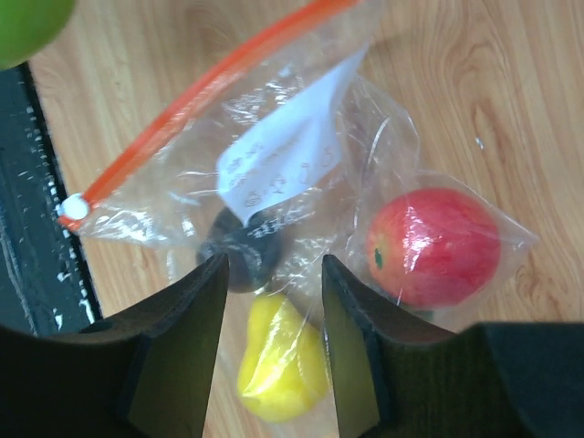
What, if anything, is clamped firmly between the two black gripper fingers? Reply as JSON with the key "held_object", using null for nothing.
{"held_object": null}
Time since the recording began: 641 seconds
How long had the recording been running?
641 seconds
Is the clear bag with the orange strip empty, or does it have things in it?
It has things in it
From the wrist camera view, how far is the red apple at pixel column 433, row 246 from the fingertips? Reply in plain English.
About 4 inches from the red apple at pixel column 433, row 246.
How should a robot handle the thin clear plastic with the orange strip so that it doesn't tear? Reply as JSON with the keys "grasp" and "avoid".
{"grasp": "pinch the sturdier orange strip gently and lift slowly", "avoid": "pulling hard on the thin clear film"}
